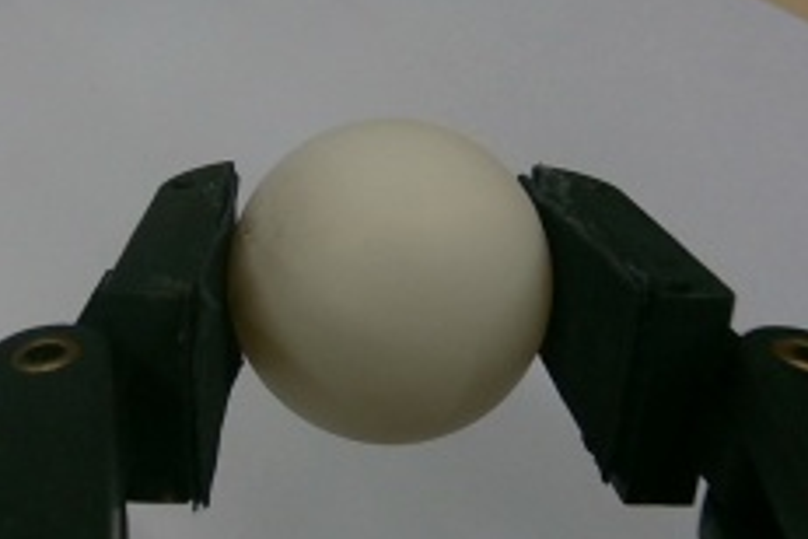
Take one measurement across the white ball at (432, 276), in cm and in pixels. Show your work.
Physical size ≈ 3.6 cm
Edges: (234, 301), (546, 262)
Apparent size = √((546 − 234)² + (301 − 262)²) = 314 px
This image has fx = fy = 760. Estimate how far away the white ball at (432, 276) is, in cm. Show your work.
Depth = focal length × physical size ÷ apparent size = 760 × 3.6 ÷ 314 = 8.7 cm
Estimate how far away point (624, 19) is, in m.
0.316
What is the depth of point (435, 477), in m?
0.199
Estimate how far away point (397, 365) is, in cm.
7.9
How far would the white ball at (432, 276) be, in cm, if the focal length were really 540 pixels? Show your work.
Depth = focal length × physical size ÷ apparent size = 540 × 3.6 ÷ 314 = 6.2 cm
